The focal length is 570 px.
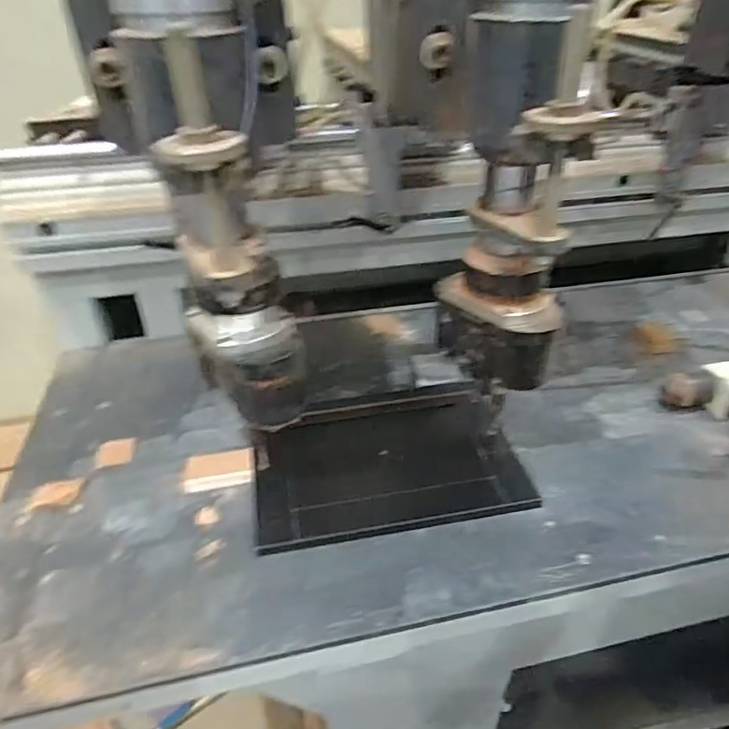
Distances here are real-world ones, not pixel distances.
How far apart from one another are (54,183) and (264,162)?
0.258 metres

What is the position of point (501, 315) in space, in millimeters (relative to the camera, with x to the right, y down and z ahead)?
(132, -46, 547)

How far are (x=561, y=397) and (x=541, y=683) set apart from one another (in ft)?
1.977

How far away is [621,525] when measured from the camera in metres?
0.534

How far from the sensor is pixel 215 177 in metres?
0.407

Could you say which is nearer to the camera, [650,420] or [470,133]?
[470,133]

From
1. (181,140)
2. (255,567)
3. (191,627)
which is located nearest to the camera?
(181,140)

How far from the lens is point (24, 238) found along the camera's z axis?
0.745 metres

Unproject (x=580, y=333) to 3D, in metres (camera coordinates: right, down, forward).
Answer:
(0.328, -0.046, 0.852)

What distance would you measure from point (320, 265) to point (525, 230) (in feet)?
1.488

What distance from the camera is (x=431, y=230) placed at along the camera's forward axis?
0.798m

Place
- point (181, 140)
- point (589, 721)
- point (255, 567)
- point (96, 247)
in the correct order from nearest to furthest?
point (181, 140) → point (255, 567) → point (96, 247) → point (589, 721)

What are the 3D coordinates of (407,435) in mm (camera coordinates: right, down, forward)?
(50, 82, 643)

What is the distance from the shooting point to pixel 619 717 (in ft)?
3.042

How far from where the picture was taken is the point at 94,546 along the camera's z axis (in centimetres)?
55.0

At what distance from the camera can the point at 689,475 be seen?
58.7 centimetres

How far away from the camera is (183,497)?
59.5cm

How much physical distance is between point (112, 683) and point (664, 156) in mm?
932

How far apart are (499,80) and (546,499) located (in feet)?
1.254

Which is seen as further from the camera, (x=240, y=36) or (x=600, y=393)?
(x=600, y=393)

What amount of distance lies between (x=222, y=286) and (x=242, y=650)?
0.293m

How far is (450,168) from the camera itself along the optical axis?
0.782 meters
